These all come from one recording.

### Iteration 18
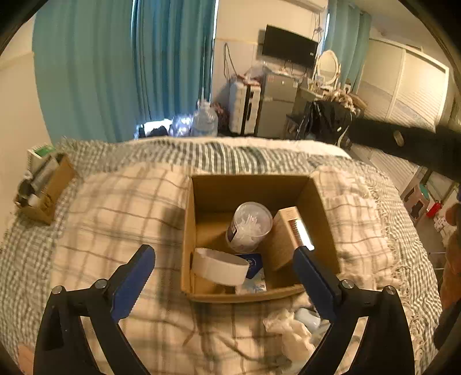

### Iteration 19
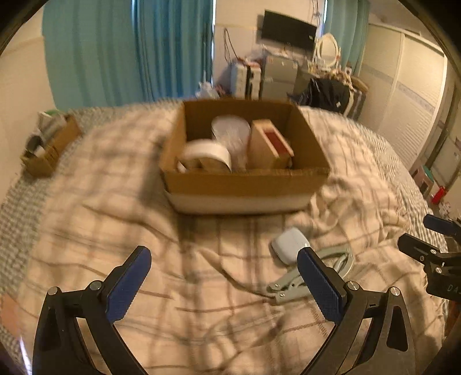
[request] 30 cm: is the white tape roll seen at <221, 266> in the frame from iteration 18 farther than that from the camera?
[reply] No.
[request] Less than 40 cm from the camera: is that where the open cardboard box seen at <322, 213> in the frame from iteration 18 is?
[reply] Yes.
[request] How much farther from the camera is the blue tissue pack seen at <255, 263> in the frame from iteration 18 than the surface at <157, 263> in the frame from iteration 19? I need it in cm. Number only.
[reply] 9.3
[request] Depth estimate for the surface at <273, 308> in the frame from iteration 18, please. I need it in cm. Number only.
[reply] 24.7
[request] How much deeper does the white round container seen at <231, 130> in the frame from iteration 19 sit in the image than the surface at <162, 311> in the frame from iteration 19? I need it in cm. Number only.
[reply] 12.1
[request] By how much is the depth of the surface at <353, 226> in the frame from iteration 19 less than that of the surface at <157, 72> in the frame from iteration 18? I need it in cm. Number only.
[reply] 140.7
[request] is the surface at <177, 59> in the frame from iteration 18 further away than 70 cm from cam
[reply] Yes.
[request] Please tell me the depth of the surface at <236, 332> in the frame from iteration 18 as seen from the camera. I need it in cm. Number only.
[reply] 22.2
